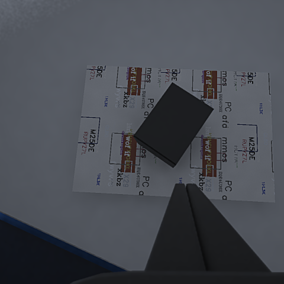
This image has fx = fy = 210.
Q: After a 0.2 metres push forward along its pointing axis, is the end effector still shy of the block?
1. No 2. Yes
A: 1. No
